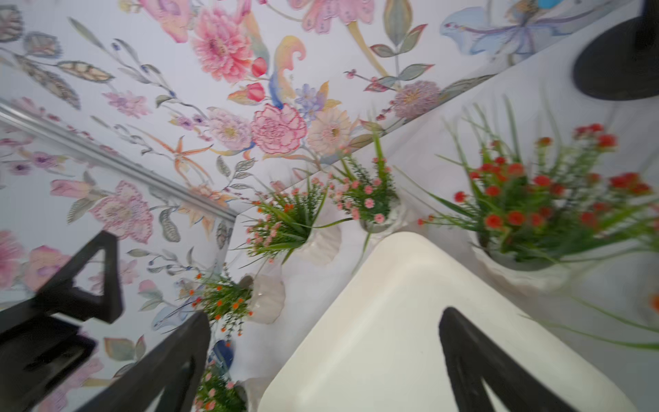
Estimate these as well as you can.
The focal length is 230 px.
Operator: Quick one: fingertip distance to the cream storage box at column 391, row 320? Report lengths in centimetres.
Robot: 29.6cm
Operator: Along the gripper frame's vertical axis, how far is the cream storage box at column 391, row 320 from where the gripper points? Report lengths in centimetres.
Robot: down by 22.0cm
